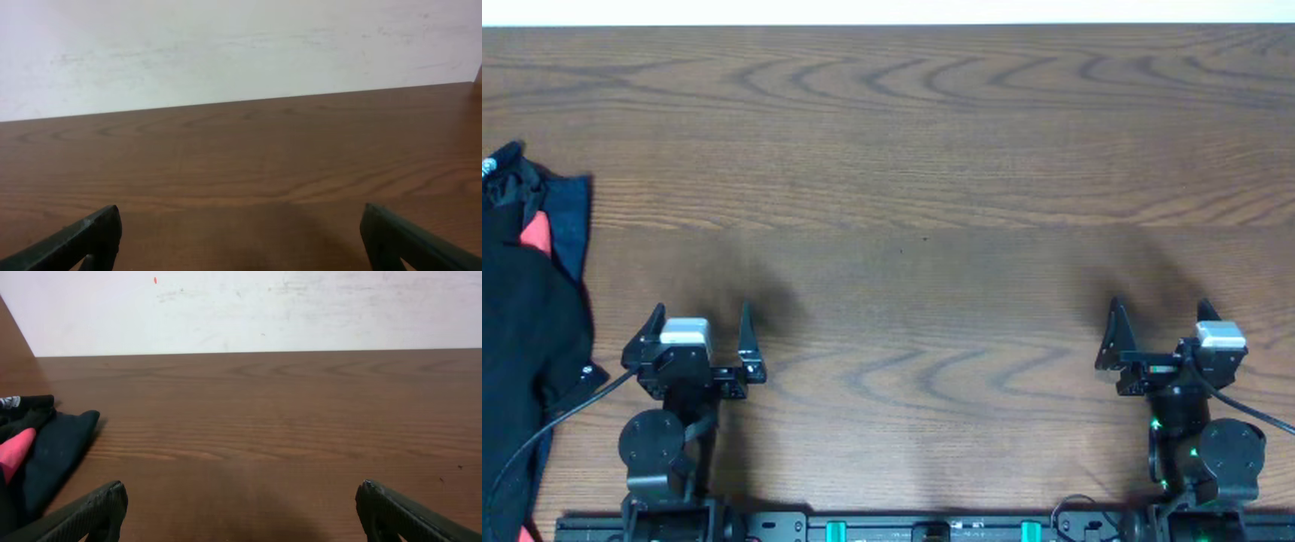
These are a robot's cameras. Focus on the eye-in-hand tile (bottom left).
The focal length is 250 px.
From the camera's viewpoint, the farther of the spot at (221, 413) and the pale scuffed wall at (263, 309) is the pale scuffed wall at (263, 309).
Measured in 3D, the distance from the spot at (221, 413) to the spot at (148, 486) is 160 mm.
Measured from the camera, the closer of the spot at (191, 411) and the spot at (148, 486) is the spot at (148, 486).
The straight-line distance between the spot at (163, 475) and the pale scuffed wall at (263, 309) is 414 mm.
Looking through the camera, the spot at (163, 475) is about 301 mm away.
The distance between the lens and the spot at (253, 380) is 490 mm.
